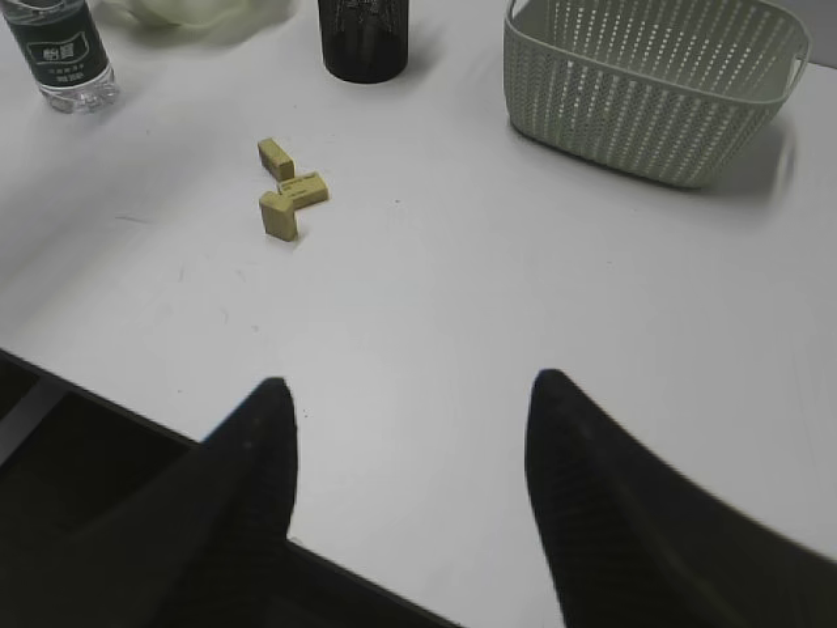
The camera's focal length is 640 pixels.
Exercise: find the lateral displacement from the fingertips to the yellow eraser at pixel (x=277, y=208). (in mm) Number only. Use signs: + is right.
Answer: -86
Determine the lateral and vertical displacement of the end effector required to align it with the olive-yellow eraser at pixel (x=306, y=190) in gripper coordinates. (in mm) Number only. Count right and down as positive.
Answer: (-72, 54)
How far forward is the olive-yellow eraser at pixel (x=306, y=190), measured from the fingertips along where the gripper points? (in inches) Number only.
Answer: 14.0
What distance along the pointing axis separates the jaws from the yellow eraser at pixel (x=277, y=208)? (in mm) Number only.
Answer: 316
